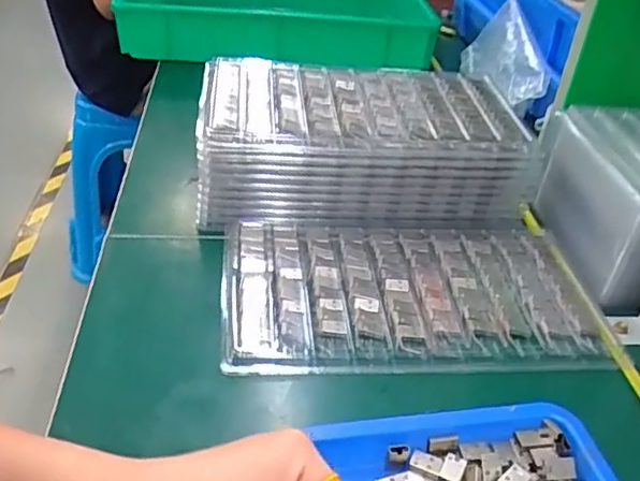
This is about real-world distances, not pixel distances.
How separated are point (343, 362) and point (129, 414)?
0.476 ft

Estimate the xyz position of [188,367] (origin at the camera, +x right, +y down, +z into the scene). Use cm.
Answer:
(-9.0, 8.7, 43.8)

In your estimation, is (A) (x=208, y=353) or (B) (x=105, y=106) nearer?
(A) (x=208, y=353)

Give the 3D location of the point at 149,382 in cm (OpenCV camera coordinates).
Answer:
(-11.3, 9.4, 42.5)

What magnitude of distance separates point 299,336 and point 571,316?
213 millimetres

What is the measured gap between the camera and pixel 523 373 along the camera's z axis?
1.493 ft

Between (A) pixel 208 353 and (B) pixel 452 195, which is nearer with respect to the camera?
(A) pixel 208 353

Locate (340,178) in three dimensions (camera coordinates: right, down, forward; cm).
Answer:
(1.8, -5.4, 55.6)

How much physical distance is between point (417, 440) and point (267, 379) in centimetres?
11.1

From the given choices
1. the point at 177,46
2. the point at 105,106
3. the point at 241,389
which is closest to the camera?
the point at 241,389

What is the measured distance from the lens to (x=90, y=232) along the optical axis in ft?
5.139

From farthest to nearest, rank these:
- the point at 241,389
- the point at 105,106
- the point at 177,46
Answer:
the point at 105,106, the point at 177,46, the point at 241,389

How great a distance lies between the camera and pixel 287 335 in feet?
1.519

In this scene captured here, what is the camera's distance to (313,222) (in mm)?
578

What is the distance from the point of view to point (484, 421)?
0.390 m

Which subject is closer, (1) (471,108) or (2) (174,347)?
(2) (174,347)

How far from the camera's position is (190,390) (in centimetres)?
42.1

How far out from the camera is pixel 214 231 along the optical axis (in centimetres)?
56.5

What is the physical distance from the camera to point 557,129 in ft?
1.894

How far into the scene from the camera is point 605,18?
577mm

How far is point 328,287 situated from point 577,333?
19.2 centimetres

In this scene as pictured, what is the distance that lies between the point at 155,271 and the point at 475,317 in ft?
0.849

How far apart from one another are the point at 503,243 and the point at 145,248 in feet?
1.037
